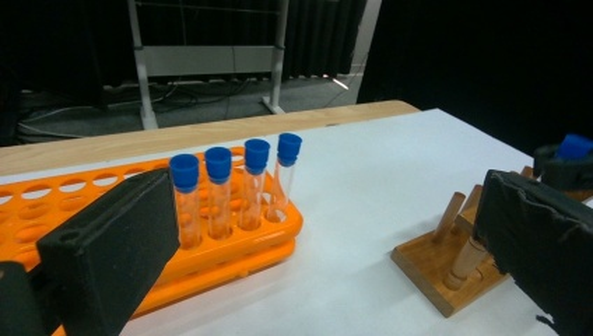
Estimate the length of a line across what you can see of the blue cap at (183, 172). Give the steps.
Real span ≈ 2.2 cm
Opposite edges: (183, 154), (183, 192)
Span in pixels = 192 - 154 = 38 px
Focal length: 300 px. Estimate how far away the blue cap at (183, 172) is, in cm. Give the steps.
Distance = focal length * real span / span in pixels = 300 * 2.2 / 38 = 17.4 cm
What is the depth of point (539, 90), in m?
0.879
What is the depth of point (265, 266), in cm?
25.8
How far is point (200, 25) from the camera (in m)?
1.804
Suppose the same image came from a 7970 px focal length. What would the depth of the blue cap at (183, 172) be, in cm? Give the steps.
Distance = focal length * real span / span in pixels = 7970 * 2.2 / 38 = 461.4 cm
